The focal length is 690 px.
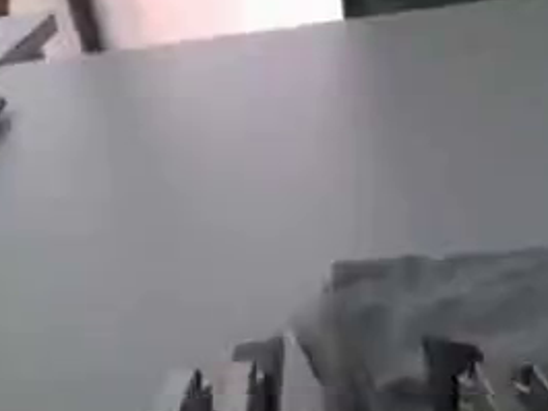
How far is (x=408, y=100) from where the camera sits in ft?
1.457

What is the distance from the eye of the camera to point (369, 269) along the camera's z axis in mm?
283

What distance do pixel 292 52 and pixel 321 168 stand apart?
0.203 m

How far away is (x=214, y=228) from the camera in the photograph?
0.354 m

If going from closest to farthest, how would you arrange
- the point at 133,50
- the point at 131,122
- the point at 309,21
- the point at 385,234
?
1. the point at 385,234
2. the point at 131,122
3. the point at 133,50
4. the point at 309,21

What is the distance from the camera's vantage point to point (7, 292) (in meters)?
0.337

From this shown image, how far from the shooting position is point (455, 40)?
527 millimetres

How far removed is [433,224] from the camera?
12.59 inches

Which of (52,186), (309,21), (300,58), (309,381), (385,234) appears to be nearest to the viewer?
(309,381)

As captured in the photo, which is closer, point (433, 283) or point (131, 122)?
point (433, 283)

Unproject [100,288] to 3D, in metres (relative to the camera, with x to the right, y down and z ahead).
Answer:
(-0.080, 0.038, 0.325)

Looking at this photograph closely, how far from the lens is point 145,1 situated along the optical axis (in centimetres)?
176.0

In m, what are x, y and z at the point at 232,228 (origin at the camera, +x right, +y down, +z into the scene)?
(-0.020, 0.011, 0.350)

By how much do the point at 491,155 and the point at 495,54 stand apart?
15.5 cm

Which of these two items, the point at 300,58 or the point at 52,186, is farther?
the point at 300,58

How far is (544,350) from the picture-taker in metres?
0.237

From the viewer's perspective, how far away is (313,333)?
0.864 ft

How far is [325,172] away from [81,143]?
0.187m

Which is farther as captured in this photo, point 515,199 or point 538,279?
point 515,199

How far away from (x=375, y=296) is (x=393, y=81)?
0.242 meters

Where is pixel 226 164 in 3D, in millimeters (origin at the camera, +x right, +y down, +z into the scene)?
(-28, -25, 413)

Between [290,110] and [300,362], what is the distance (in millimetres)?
238

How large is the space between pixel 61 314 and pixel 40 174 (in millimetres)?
157
